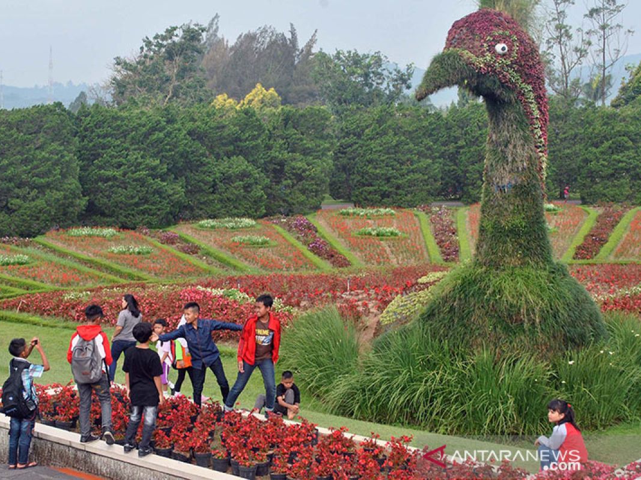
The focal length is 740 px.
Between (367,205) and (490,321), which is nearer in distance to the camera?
(490,321)

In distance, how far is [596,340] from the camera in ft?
29.7

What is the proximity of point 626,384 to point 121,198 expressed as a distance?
2388 centimetres

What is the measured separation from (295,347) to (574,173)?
3267 cm

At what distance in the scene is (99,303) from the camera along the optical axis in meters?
15.8

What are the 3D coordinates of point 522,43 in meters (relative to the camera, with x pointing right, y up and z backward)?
(2.54, 2.48, -9.41)

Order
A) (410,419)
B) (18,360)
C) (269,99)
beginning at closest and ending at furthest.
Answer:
(18,360) < (410,419) < (269,99)

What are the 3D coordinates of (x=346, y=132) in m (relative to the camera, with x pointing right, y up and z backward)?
(1.35, 5.59, -38.81)

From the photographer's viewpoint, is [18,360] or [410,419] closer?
[18,360]

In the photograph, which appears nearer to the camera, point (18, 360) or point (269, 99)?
point (18, 360)

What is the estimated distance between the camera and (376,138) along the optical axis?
122 ft

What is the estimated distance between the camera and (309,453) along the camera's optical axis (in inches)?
254

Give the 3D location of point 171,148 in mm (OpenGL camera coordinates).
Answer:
(-6457, 3970, -32111)

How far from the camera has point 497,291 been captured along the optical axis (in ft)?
29.2

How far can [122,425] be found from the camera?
7.52 metres

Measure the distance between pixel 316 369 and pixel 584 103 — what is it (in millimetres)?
43758

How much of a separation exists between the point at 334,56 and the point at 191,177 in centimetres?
2904

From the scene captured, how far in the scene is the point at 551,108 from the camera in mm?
40914

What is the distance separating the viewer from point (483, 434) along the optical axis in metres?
7.98

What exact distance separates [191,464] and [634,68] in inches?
2199

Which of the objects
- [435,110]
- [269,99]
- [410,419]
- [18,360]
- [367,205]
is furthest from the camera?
[269,99]

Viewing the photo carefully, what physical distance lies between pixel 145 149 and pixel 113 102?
26486 millimetres

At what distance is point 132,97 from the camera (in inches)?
1677
